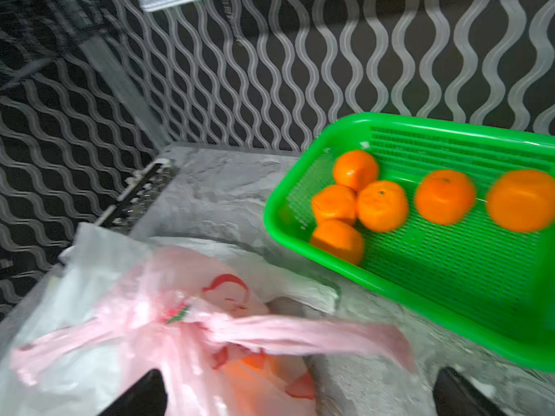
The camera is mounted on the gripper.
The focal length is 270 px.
Tell me how far into the scene the basket located at (x=532, y=293) sits, measured from the camera.
A: 19.0 cm
B: 32.6 cm
C: 56.2 cm
D: 11.0 cm
B
The basket located at (x=532, y=293), relative to the gripper: left side or right side?
A: right
B: left
A
